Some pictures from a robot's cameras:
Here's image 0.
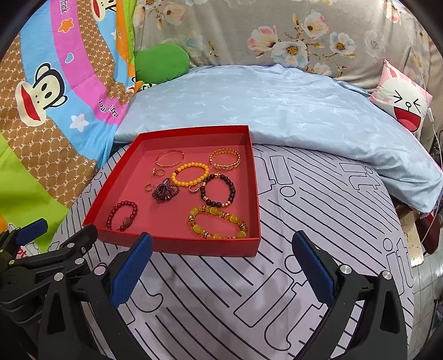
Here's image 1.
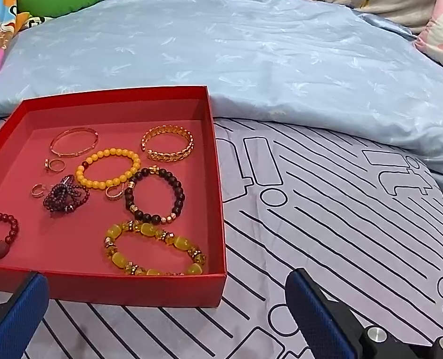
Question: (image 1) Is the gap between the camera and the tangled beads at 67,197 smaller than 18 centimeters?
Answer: No

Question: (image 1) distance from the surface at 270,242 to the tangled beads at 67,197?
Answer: Approx. 18.9 centimeters

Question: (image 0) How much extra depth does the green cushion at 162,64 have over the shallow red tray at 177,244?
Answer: Approx. 55.0 centimeters

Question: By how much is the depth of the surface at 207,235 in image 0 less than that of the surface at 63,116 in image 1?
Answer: 11.7 centimeters

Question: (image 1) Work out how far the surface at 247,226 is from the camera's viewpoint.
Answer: Approx. 25.0 centimeters

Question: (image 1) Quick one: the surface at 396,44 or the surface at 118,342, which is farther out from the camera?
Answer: The surface at 396,44

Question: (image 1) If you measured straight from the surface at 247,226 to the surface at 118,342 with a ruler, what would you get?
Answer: Approx. 14.0 centimeters

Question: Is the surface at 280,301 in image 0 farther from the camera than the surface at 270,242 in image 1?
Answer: No

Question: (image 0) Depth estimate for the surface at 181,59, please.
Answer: Approx. 79.0 centimeters

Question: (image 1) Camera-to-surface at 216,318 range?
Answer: Approx. 19.0 centimeters

